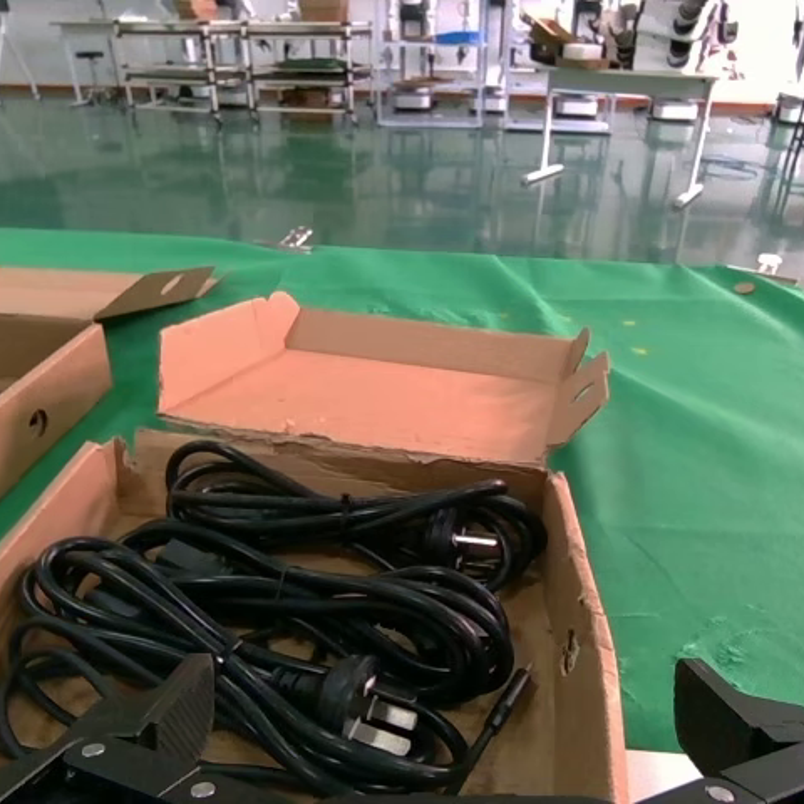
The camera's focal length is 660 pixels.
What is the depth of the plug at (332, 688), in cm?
25.0
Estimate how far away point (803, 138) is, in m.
3.999
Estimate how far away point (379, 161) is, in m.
3.909
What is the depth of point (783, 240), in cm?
285.0
